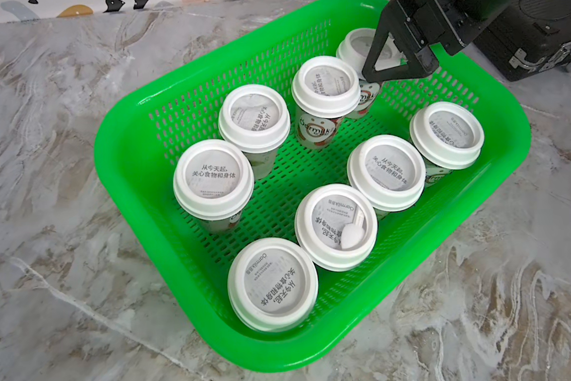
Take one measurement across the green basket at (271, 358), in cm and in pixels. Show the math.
Actual size ≈ 26.7 cm
Edge pixels: (203, 55), (411, 273)
Apparent size = √((411 − 203)² + (273 − 55)²) = 301 px
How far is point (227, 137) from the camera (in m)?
0.320
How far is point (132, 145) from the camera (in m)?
0.310
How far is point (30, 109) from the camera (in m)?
0.410
